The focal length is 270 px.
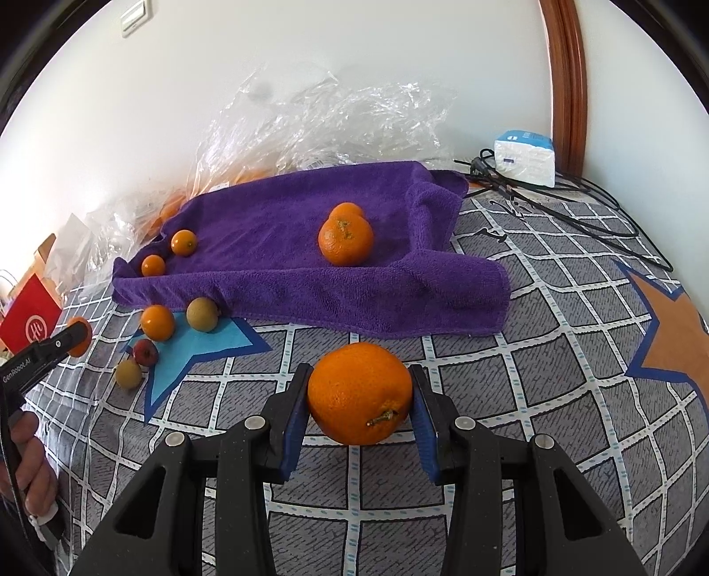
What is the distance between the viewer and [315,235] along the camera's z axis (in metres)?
0.251

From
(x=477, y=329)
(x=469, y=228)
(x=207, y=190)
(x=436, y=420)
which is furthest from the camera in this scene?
(x=207, y=190)

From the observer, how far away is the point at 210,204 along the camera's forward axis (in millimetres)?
344

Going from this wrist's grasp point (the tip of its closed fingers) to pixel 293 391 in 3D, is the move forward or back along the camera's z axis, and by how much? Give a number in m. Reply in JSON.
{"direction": "back", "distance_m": 0.035}

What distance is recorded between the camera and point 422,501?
93 mm

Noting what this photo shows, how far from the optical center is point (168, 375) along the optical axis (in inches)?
6.45

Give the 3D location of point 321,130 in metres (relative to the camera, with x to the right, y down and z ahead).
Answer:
(-0.057, -0.261, 0.355)

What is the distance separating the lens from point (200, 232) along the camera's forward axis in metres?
0.321

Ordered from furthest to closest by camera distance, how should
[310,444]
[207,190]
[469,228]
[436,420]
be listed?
1. [207,190]
2. [469,228]
3. [310,444]
4. [436,420]

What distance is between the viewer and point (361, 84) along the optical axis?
13.47 inches

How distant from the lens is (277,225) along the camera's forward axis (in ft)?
0.926

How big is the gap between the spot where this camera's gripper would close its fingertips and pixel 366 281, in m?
0.051

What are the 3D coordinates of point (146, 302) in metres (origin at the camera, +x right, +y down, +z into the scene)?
(-0.213, 0.000, 0.213)

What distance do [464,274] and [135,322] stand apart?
30.0 cm

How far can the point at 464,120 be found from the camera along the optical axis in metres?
0.378

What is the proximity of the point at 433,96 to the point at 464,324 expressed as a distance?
0.349 meters

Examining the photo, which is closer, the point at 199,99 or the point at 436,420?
the point at 436,420

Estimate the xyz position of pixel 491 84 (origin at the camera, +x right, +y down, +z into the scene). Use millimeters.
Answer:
(233, -383, 324)

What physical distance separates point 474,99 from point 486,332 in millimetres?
442

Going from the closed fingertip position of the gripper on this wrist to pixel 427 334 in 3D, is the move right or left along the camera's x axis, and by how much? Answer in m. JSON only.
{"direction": "right", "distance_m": 0.039}

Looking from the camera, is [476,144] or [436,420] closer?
[436,420]

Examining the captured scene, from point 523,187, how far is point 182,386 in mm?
416

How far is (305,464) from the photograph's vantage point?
0.112m

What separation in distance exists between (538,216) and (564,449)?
0.236m

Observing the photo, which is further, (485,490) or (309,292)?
(309,292)

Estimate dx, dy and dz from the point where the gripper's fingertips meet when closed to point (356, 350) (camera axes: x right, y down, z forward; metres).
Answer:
(-0.002, -0.018, -0.027)

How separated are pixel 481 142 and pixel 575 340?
43.3 centimetres
